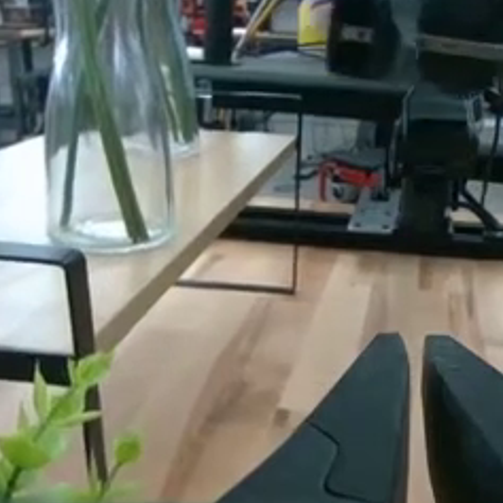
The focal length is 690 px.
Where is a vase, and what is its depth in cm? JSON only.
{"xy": [109, 175], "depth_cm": 32.5}
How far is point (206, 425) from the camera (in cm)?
44.7
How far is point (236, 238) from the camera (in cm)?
80.7
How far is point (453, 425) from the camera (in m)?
0.08
